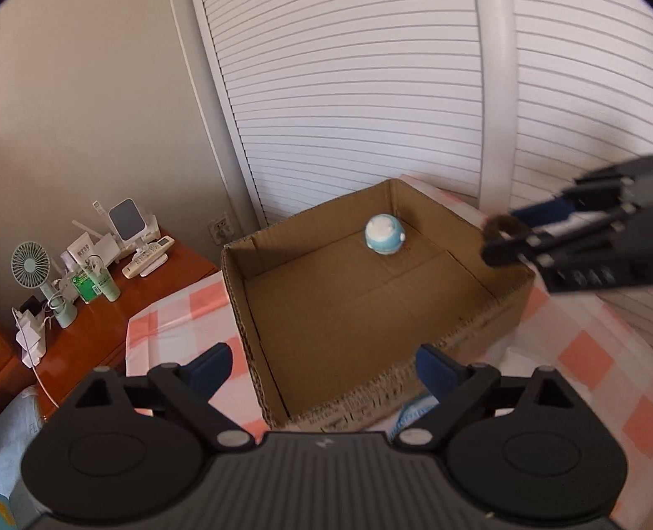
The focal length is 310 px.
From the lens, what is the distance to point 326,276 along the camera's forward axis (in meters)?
0.385

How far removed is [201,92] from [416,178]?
2.222ft

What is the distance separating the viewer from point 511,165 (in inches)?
15.06

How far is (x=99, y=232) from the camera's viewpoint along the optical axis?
705mm

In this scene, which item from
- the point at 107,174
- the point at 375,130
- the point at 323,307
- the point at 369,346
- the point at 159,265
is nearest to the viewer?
the point at 369,346

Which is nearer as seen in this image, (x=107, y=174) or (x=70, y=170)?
(x=70, y=170)

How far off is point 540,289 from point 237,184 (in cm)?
92.7

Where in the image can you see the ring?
(501, 227)

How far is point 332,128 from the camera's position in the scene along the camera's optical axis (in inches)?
24.72

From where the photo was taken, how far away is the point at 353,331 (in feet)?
1.026

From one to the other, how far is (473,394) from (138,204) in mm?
940

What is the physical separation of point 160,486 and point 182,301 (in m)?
0.416

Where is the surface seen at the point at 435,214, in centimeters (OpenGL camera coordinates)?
(13.2, 6.2, -35.9)

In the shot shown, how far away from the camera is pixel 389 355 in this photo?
0.916ft

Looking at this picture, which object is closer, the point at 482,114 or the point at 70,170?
the point at 482,114

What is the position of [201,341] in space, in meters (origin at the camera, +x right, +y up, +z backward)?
(-0.153, -0.094, -0.353)

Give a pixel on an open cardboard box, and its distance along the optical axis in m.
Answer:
(461,335), 0.214 m

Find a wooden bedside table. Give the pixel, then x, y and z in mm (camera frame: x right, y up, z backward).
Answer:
(107,314), at (-443, -99, -511)

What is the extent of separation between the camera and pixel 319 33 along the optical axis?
0.483m

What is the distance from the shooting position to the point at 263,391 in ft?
0.675
